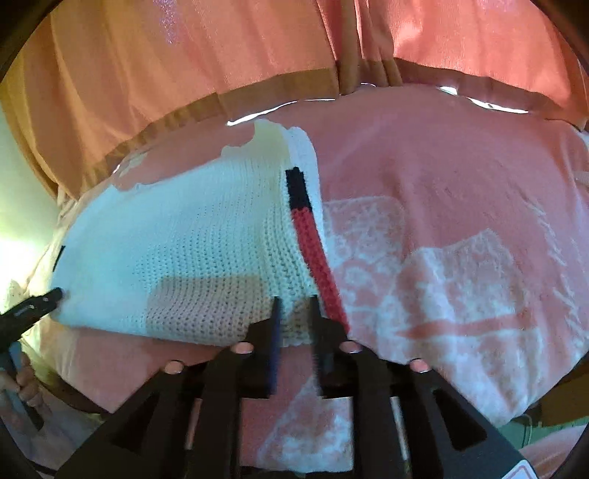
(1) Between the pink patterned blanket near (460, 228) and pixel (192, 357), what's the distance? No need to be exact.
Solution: It comes to 240 millimeters.
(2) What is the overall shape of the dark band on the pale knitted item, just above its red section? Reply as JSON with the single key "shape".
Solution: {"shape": "rectangular strip"}
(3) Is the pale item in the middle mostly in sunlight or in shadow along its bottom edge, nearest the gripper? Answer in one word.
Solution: Shadow
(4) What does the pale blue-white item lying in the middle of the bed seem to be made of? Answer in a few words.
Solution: Knitted fabric
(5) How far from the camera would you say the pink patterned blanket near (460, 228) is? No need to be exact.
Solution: It's 158 millimeters away.
